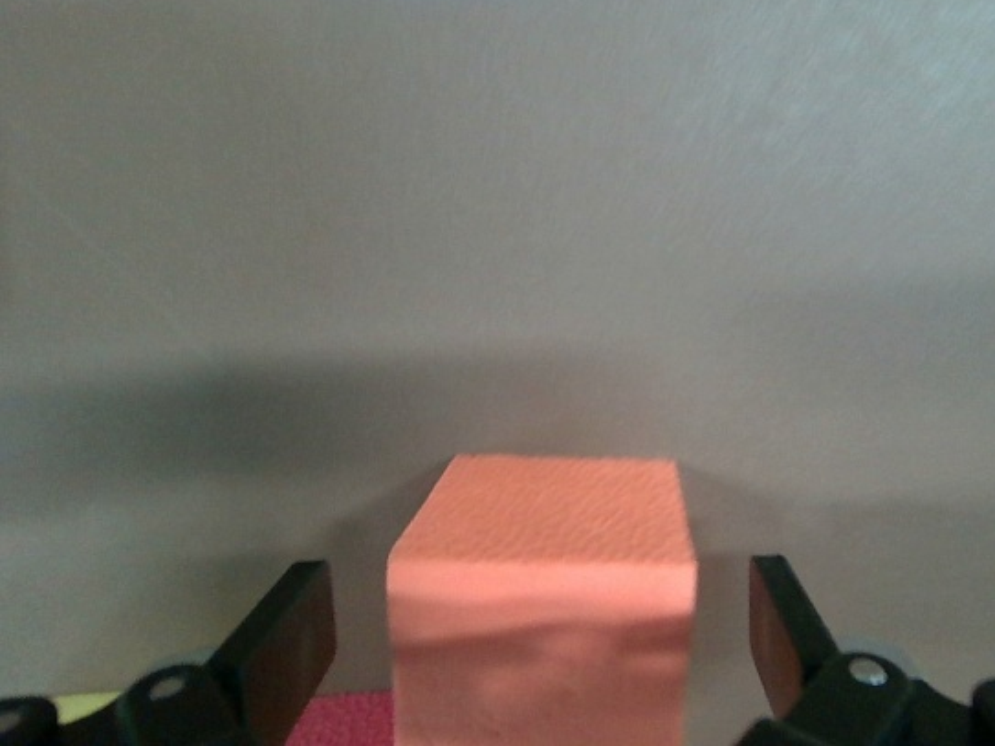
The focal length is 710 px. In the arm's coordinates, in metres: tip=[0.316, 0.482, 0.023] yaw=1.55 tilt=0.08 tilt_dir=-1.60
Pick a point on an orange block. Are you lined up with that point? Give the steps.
Orange block: pixel (545, 609)
Spot straight below the gripper: (543, 567)
Offset right in the image ≈ 0.005 m
Offset up in the image ≈ 0.006 m (as if seen from straight overhead; perspective puts the point's pixel below the landing spot)
Image right, in the arm's axes = (cos(yaw), sin(yaw)) = (cos(1.55), sin(1.55)) = (0.021, 1.000)
Image up, in the arm's axes = (-sin(yaw), cos(yaw)) = (-1.000, 0.021)
Move = offset right · image right + offset up · image up = 0.005 · (0.021, 1.000) + 0.006 · (-1.000, 0.021) = (-0.006, 0.005) m
Target = tip + move = (0.316, 0.482) + (-0.006, 0.005) = (0.310, 0.487) m
Length of the move = √((-0.006)² + 0.005²) = 0.008 m
Lined up (within 0.02 m)? 0.008 < 0.02, so yes
